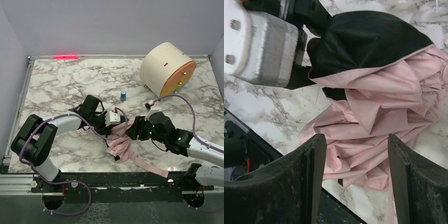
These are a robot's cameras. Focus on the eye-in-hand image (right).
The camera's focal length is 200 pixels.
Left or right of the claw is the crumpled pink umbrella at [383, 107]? Right.
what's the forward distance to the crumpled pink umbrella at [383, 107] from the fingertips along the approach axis 3.2 centimetres.
